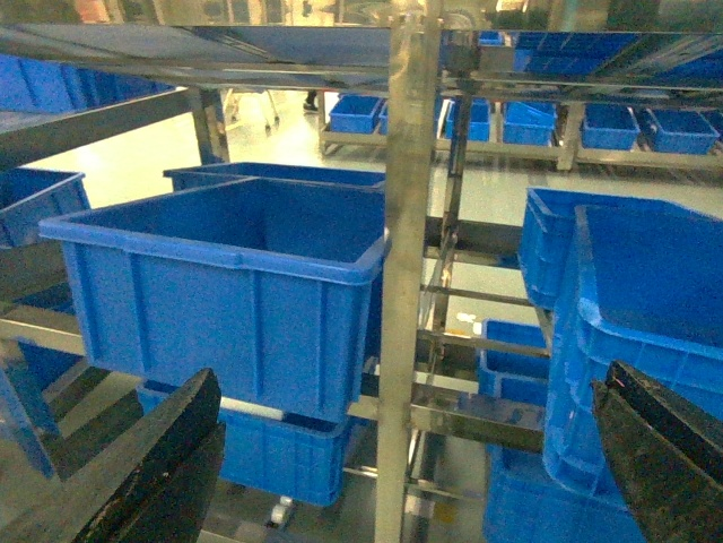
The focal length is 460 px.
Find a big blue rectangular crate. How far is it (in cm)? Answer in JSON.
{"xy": [184, 287], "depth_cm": 44.9}
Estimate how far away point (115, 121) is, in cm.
96.9
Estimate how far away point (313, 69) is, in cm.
66.2
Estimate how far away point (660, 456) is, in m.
0.08
